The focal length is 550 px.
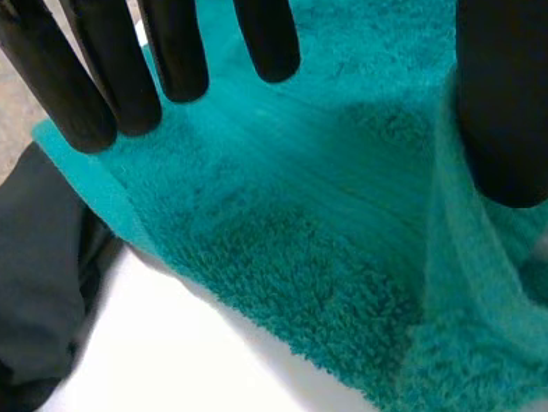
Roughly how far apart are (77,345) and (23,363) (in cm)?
2.5

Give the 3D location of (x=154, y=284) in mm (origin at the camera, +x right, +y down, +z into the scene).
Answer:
(-54, 35, 246)

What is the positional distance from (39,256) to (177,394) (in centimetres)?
10.7

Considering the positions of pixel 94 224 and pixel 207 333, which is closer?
pixel 207 333

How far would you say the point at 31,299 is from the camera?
0.255m

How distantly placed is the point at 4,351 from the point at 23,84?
36.4 cm

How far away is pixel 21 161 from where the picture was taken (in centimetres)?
29.3

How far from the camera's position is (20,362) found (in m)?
0.246

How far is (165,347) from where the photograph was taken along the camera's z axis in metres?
0.219

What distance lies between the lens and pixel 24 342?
250 mm

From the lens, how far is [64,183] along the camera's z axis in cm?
27.2

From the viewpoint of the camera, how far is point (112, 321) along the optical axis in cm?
25.1

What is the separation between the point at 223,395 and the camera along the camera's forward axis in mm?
190

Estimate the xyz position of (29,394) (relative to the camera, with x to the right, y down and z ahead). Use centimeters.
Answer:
(-11.4, 8.8, 25.1)

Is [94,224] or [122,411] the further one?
[94,224]

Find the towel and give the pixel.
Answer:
(314, 214)

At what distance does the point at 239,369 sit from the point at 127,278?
9.4 cm
